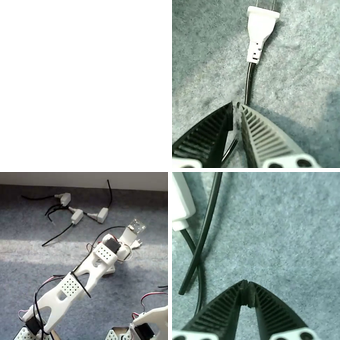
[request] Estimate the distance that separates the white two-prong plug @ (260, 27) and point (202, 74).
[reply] About 5.6 cm.
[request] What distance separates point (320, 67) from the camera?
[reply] About 13.9 cm.
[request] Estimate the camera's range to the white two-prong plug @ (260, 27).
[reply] About 13.3 cm.
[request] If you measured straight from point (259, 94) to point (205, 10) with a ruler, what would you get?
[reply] About 7.8 cm.
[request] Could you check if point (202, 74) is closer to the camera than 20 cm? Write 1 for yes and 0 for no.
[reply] 1
